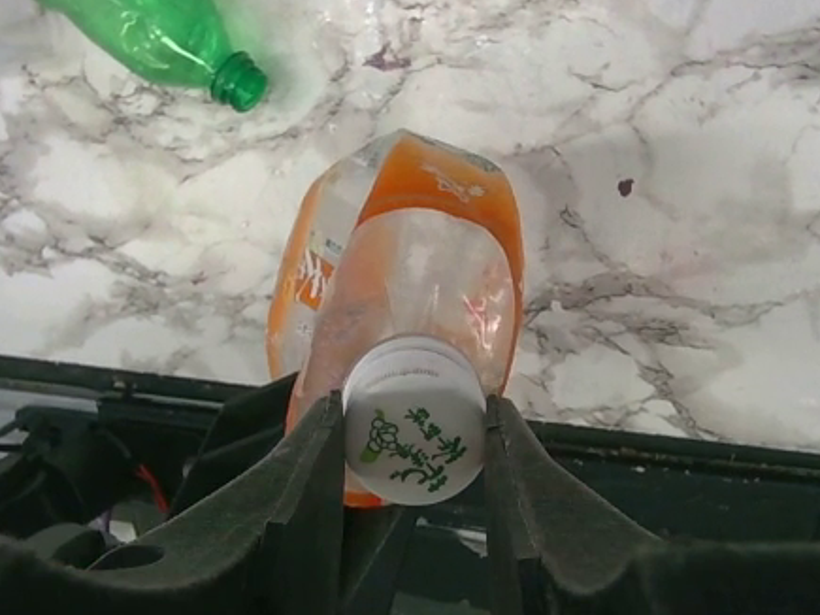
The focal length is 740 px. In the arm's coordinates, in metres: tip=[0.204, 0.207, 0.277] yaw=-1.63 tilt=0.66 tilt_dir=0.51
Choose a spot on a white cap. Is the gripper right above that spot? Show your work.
White cap: pixel (413, 431)
Where the gripper would land: (421, 419)
Offset right in the image ≈ 0.001 m
Offset up in the image ≈ -0.001 m
Image right, in the arm's axes = (cos(yaw), sin(yaw)) = (cos(-1.63), sin(-1.63)) = (-0.059, -0.998)
Image up, in the arm's axes = (-sin(yaw), cos(yaw)) = (0.998, -0.059)
Move = offset right × image right + offset up × image up = 0.001 × (-0.059, -0.998) + (-0.001) × (0.998, -0.059) = (-0.001, -0.001) m
New position = tip + move = (0.204, 0.207) + (-0.001, -0.001) = (0.203, 0.206) m
Length of the move = √((-0.001)² + (-0.001)²) = 0.001 m
Lined up (within 0.02 m)? 0.001 < 0.02, so yes
